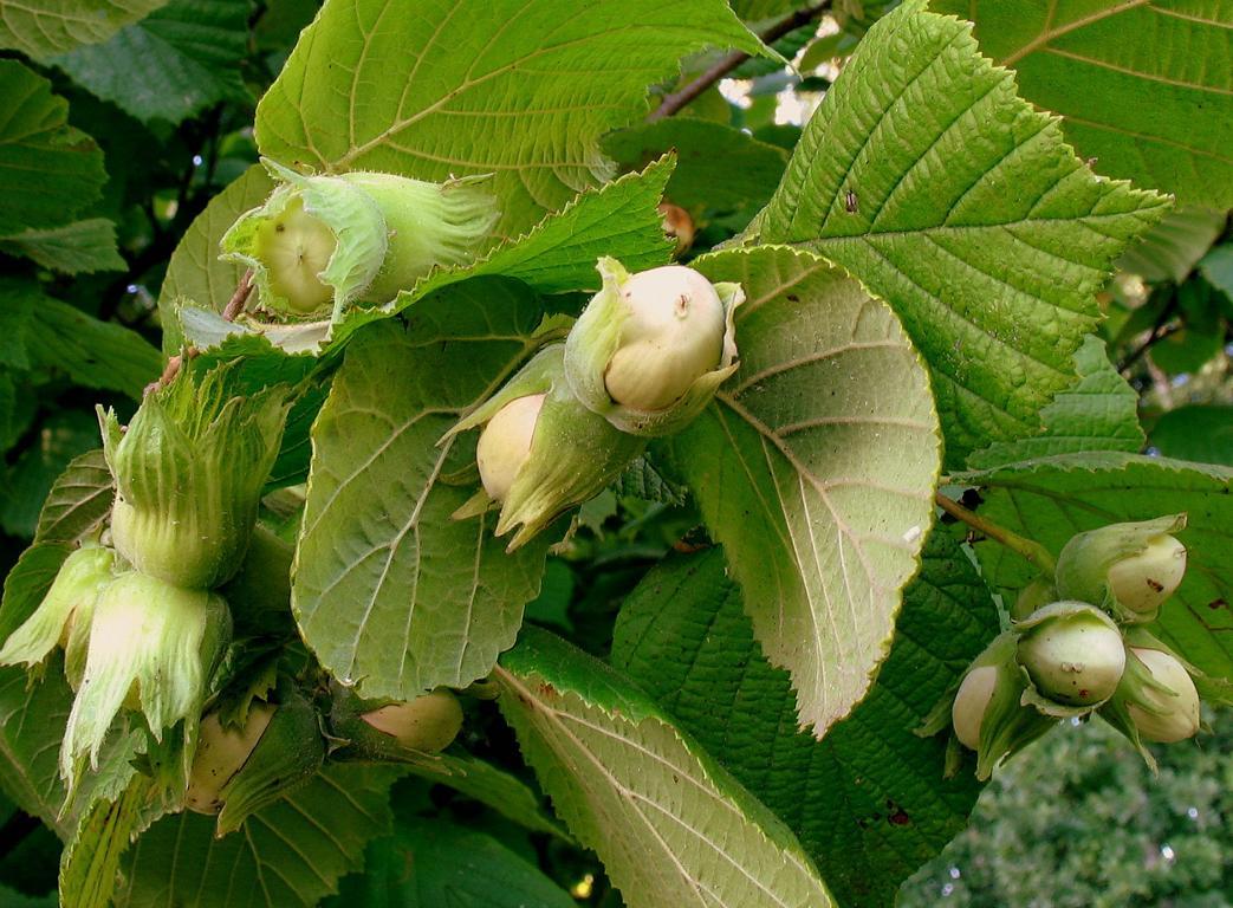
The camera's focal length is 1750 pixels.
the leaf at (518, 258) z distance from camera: 23.5 cm.
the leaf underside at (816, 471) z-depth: 23.4 cm.
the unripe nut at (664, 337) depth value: 21.1 cm.
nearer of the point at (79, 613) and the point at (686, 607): The point at (79, 613).
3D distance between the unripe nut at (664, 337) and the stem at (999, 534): 10.3 cm.
